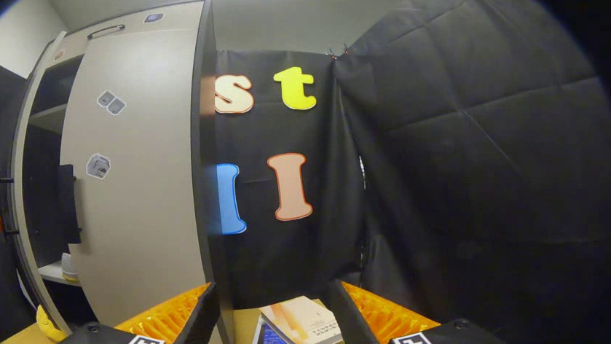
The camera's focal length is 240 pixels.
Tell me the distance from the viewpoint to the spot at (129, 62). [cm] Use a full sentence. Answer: Along the camera's viewing axis, the spot at (129, 62) is 31.1 cm out.
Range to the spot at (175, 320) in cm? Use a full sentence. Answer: The spot at (175, 320) lies at roughly 7.9 cm from the camera.
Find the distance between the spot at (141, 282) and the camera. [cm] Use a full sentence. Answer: Along the camera's viewing axis, the spot at (141, 282) is 28.0 cm out.
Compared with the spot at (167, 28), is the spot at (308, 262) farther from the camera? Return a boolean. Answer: true
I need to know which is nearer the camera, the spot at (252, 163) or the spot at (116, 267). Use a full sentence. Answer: Comparing the spot at (252, 163) with the spot at (116, 267), the nearer to the camera is the spot at (116, 267).
